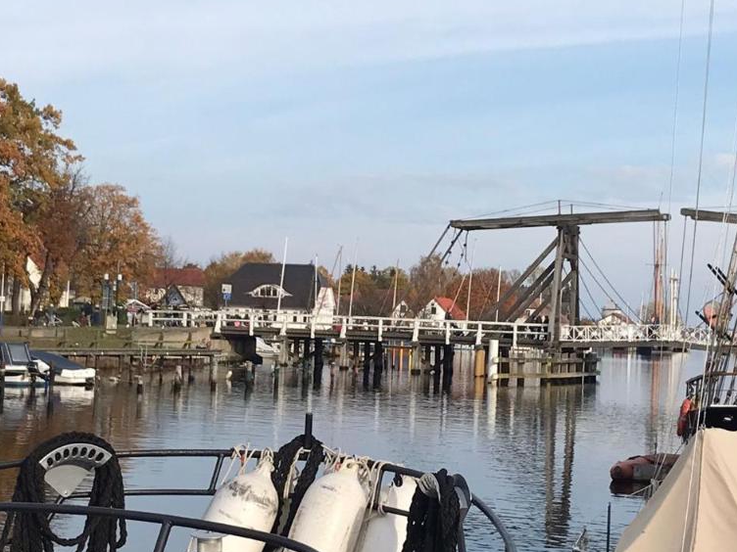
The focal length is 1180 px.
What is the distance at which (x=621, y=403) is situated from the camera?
6956 centimetres

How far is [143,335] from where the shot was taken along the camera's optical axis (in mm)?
76204

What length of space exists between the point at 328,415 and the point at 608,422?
13633mm

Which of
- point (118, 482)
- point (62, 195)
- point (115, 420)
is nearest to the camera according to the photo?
point (118, 482)

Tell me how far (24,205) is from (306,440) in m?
60.1

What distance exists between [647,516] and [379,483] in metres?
6.02

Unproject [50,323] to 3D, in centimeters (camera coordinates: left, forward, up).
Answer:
(2117, 7881, -318)

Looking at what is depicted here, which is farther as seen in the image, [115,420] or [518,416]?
[518,416]

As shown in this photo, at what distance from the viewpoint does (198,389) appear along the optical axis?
63.1m

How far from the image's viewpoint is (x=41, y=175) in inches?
2475

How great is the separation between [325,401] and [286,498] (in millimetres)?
51531

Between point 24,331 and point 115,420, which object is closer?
point 115,420

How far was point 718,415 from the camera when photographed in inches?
1117

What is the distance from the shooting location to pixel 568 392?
75.3m

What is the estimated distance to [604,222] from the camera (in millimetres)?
79504

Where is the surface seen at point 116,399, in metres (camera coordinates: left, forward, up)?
(11.16, 52.22, -5.49)

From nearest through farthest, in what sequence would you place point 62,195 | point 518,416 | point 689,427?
point 689,427 → point 518,416 → point 62,195

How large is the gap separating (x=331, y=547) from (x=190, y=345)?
70620mm

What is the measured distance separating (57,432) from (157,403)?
15198 mm

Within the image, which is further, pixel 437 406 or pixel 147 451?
pixel 437 406

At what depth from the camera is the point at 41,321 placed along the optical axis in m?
80.0

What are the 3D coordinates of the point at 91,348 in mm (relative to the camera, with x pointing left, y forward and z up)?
(15328, 65467, -4053)

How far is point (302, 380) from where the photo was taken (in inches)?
2954
